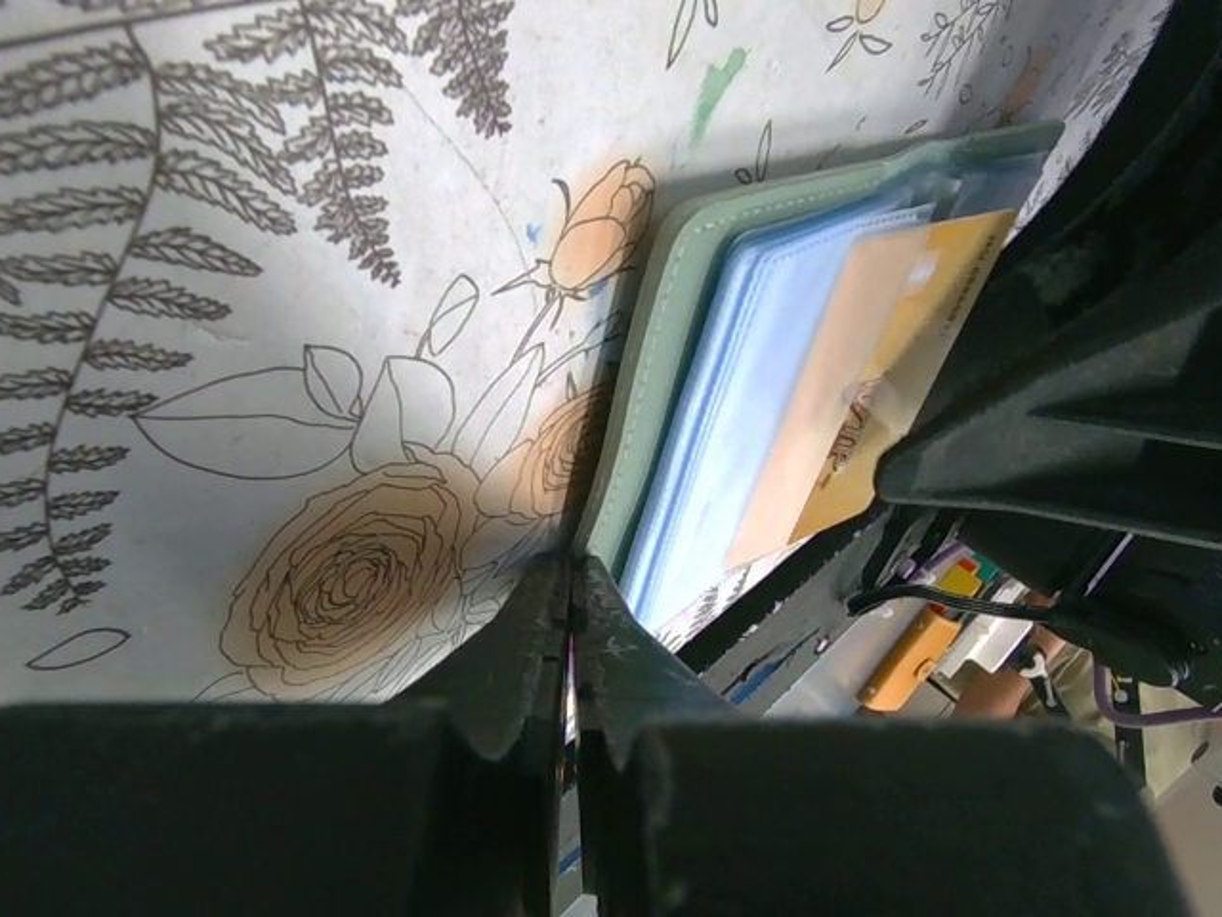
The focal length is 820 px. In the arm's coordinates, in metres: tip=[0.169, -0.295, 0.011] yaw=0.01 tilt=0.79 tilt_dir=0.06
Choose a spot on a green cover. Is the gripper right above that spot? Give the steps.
Green cover: pixel (713, 218)
Where the gripper would land: (553, 559)
Gap right in the picture ≈ 0.026 m
Gap up in the picture ≈ 0.062 m
Picture right, in the arm's axes = (cos(yaw), sin(yaw)) = (cos(0.01), sin(0.01)) = (1.000, 0.010)
Picture up, in the arm's axes = (-sin(yaw), cos(yaw)) = (-0.010, 1.000)
Move = gap right · picture right + gap up · picture up = 0.026 · (1.000, 0.010) + 0.062 · (-0.010, 1.000) = (0.025, 0.062) m
Goal = tip + move = (0.169, -0.295) + (0.025, 0.062) = (0.194, -0.233) m
Length of the move = √(0.025² + 0.062²) = 0.067 m
Lined up (within 0.02 m)? 0.067 ≥ 0.02, so no
